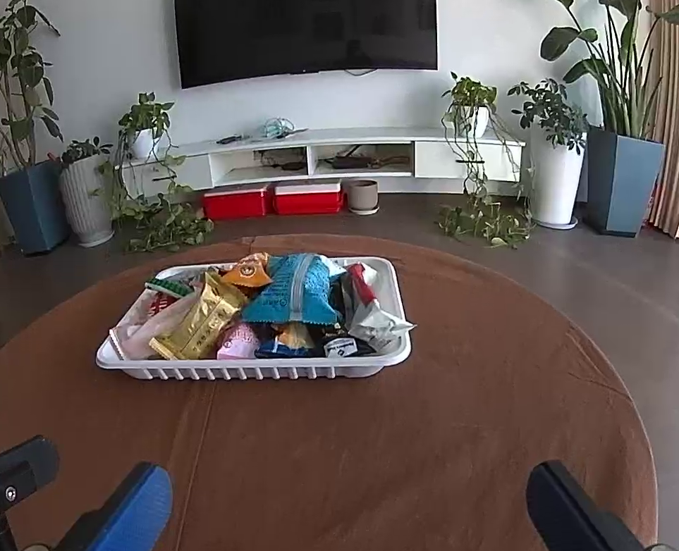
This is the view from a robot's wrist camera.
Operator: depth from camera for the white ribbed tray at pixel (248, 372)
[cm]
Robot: Estimated at 33.6cm.
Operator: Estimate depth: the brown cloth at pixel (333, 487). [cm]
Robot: Looks like 24.5cm.
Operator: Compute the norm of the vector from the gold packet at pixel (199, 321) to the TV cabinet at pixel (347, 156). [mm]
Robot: Around 1932mm, point to point.
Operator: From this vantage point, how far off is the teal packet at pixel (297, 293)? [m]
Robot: Maybe 0.347m.
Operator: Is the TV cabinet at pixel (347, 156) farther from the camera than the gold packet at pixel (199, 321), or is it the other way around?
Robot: The TV cabinet is further.
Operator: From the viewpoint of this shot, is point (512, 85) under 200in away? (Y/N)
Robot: Y.
